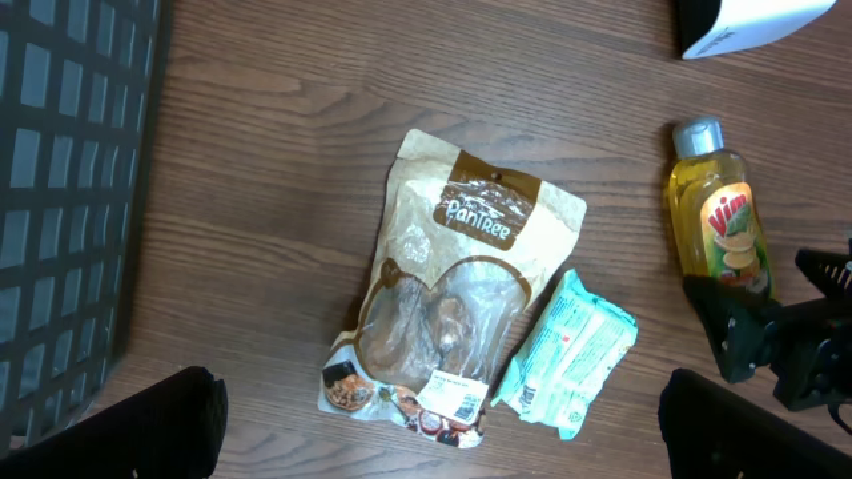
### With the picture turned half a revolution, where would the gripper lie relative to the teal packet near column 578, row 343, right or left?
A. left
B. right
B

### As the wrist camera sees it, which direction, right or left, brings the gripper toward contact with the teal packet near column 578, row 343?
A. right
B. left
A

